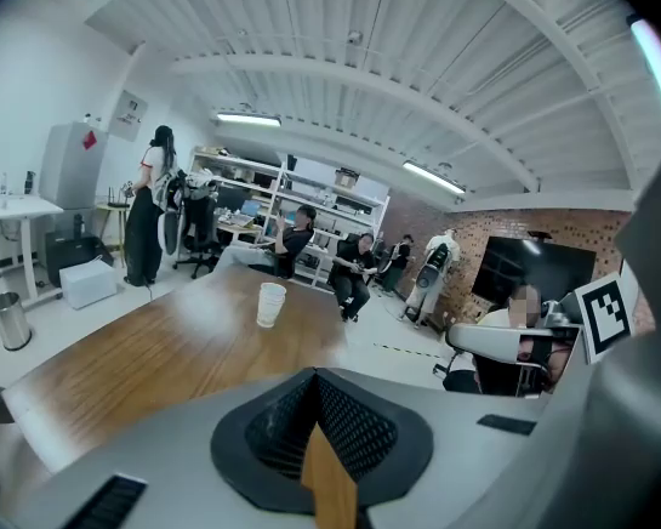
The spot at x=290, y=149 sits 11 feet from the camera.
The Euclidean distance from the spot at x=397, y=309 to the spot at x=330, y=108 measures 13 feet.
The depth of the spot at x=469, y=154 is 7 feet.
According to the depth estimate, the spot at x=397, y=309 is 12 feet from the camera.
